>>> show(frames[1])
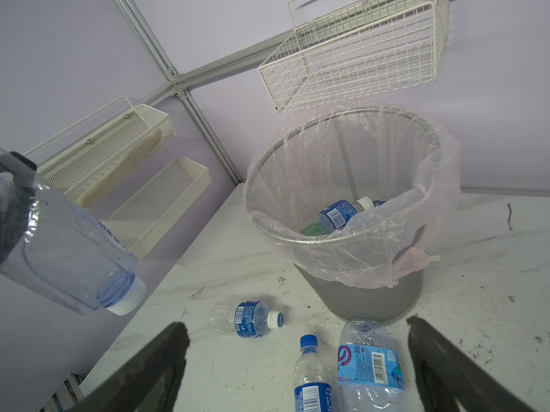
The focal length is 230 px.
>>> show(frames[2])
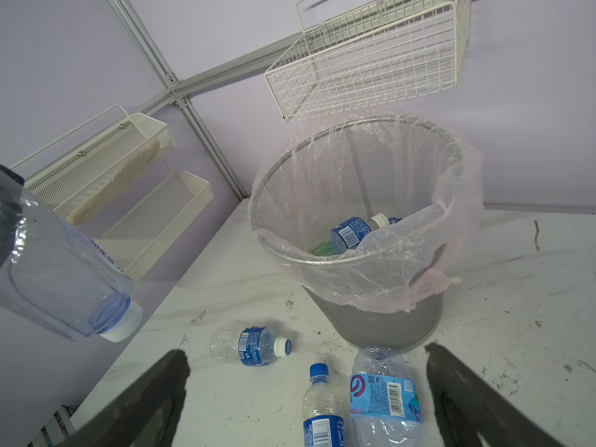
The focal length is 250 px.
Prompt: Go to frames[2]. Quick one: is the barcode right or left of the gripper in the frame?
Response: right

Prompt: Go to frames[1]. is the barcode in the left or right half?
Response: right

